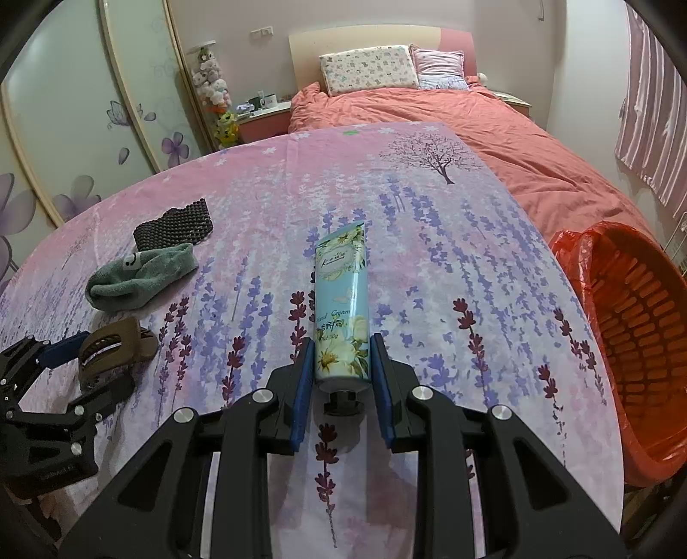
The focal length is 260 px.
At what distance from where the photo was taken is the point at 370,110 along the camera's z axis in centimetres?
120.8

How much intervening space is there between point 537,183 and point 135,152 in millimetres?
1903

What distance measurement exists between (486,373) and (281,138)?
1.235 ft

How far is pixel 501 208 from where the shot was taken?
189 millimetres

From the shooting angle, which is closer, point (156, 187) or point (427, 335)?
point (427, 335)

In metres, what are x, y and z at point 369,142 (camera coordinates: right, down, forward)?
(0.031, -0.167, 0.291)

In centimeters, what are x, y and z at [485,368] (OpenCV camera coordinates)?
(7.1, 4.5, 11.4)

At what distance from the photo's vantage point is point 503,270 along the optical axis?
0.15 meters

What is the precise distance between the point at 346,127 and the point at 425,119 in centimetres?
96.6

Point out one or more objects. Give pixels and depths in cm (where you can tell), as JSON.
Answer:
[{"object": "red bag", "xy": [623, 323]}, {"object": "light blue hand cream tube", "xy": [341, 301], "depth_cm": 12.4}, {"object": "red quilt", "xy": [430, 116], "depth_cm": 111.5}, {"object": "clip", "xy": [114, 344]}]

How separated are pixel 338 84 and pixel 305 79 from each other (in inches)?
12.38

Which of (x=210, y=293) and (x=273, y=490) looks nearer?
(x=273, y=490)

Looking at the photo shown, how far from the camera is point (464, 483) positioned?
0.134ft

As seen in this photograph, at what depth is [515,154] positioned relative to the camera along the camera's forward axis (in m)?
0.79

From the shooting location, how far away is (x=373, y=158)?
0.850 ft

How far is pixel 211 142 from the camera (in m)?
1.89

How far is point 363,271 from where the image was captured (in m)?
0.14

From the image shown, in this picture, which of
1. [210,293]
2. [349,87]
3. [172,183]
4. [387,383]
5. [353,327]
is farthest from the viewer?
[349,87]
